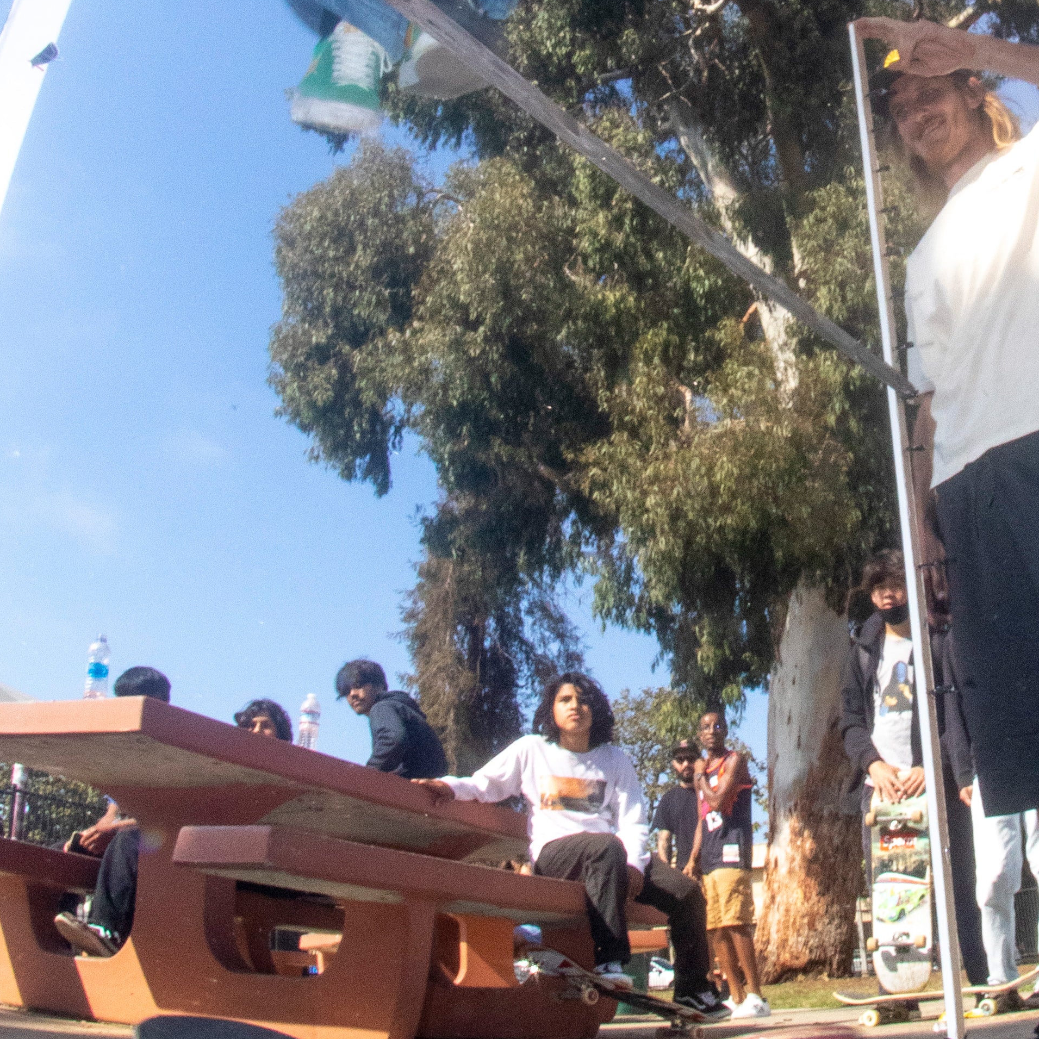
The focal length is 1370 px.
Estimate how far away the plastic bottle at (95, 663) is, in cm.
344.7
